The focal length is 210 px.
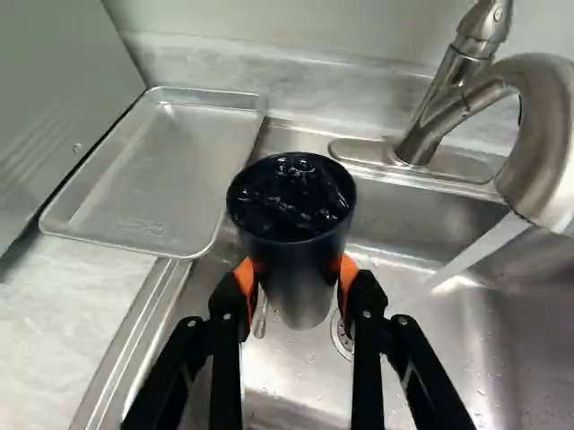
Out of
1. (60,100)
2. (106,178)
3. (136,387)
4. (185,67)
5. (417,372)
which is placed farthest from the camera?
(185,67)

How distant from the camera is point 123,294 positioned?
244 millimetres

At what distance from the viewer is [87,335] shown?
22.3 centimetres

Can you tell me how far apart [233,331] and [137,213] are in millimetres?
266

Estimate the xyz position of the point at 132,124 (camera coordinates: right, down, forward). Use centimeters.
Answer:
(-28.3, -17.4, 36.7)

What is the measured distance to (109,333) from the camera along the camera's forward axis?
22.4cm

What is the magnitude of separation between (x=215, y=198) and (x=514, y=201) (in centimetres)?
29.9

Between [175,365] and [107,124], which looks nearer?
[175,365]

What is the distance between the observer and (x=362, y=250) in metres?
0.48

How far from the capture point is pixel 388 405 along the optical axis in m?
0.36

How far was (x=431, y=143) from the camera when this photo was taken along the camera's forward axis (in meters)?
0.29

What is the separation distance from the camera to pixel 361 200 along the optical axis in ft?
1.27

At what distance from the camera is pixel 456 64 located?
0.22m

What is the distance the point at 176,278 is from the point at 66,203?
19.6 cm

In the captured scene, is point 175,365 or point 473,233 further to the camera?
point 473,233

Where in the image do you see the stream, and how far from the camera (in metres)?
[480,253], 0.151 metres

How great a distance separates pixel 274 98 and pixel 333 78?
108mm

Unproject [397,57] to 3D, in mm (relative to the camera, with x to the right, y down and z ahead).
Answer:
(159, -260, 328)
